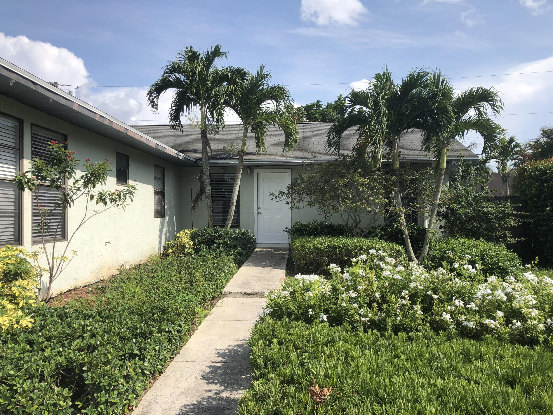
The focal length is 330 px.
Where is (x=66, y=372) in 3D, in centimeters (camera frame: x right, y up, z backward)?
(-179, -140, -279)

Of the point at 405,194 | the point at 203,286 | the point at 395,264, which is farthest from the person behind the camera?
the point at 405,194

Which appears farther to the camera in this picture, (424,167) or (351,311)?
(424,167)

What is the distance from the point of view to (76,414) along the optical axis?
2.62 meters

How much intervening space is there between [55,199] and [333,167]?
20.3 feet

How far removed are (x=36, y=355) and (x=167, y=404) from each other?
1186 mm

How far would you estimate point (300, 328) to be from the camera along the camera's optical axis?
125 inches

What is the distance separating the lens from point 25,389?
2.27 m

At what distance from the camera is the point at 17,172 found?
13.5 ft

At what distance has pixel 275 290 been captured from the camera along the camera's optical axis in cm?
563

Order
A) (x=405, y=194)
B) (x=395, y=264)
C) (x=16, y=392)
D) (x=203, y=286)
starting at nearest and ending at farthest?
(x=16, y=392), (x=203, y=286), (x=395, y=264), (x=405, y=194)

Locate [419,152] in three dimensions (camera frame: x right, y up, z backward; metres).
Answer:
(4.61, 1.79, -10.59)

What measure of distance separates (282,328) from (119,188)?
5780 mm

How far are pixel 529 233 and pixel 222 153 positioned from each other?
9323 millimetres

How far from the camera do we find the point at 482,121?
24.2ft

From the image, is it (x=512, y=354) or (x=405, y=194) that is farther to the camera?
(x=405, y=194)

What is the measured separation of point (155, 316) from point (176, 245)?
5.73 m

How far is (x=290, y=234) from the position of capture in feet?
35.3

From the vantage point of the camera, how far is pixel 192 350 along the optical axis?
3.68 meters

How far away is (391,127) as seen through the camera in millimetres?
7723

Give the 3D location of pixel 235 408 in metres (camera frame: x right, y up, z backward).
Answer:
(-0.33, -1.58, -2.57)

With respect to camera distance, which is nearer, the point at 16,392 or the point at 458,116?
the point at 16,392

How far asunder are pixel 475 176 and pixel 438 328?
8.30m
